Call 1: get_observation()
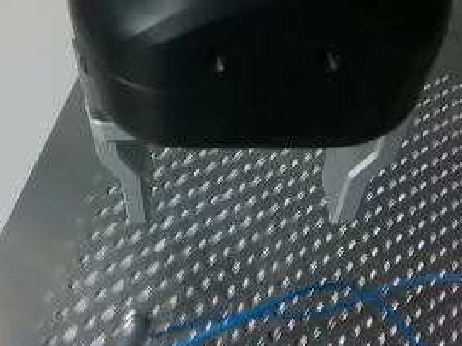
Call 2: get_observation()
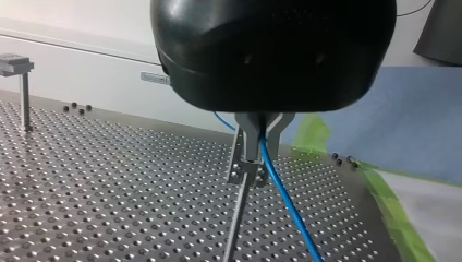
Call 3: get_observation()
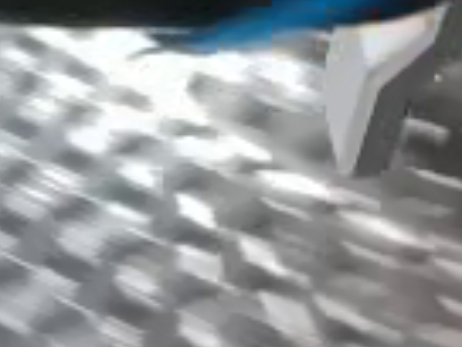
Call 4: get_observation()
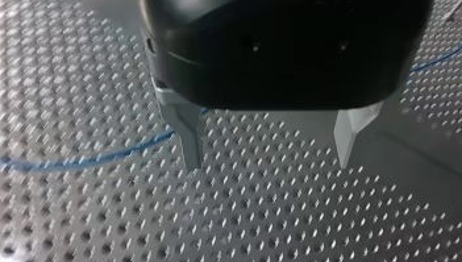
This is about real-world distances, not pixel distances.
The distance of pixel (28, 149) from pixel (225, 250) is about 19.8 centimeters.
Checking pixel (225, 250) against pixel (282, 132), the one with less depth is pixel (225, 250).
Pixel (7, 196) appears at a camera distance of 33.5 centimeters.
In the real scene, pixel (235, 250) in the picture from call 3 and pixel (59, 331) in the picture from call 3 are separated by 3.9 centimeters, point to point.
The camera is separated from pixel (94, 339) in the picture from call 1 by 34.6 centimeters.
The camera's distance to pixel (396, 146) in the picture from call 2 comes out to 84.3 centimeters.
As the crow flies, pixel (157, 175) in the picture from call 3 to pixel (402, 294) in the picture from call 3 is 5.9 centimeters.
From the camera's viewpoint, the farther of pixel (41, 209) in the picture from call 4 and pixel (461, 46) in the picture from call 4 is pixel (461, 46) in the picture from call 4.
